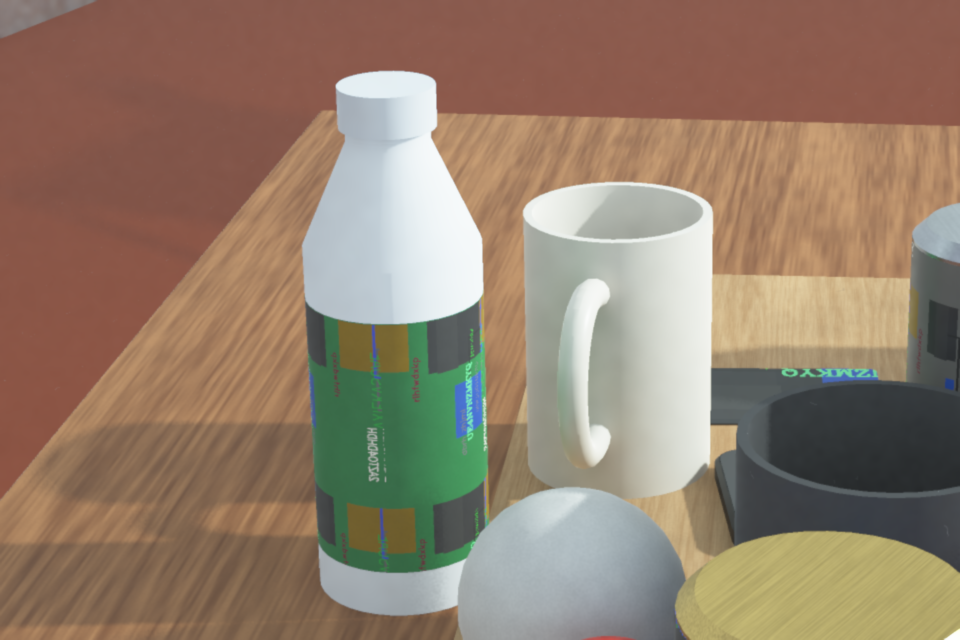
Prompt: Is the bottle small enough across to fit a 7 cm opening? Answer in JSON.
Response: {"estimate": true}

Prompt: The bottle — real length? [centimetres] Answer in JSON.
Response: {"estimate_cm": 17.0}

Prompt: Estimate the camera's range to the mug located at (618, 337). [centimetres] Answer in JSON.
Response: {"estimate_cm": 80.5}

